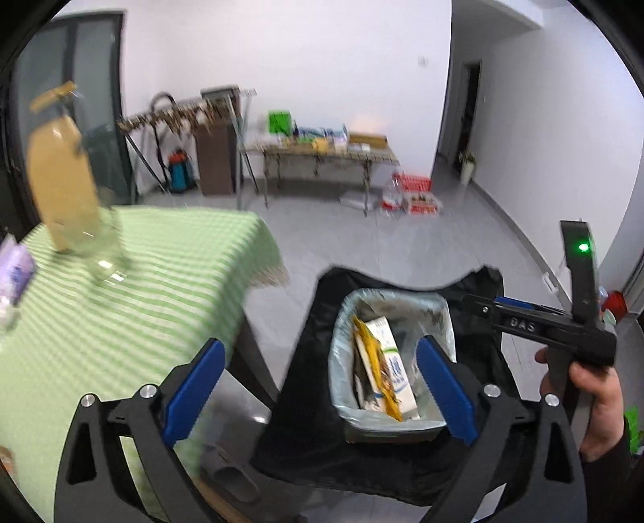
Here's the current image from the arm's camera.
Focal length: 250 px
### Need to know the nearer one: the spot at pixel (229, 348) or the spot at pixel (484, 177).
the spot at pixel (229, 348)

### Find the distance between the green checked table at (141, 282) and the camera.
0.23 metres

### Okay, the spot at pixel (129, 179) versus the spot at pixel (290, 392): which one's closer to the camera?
the spot at pixel (290, 392)

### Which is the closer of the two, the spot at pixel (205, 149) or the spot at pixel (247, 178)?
the spot at pixel (205, 149)

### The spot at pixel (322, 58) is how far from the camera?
1.47 metres

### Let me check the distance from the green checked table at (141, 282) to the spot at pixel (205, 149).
2.05 metres

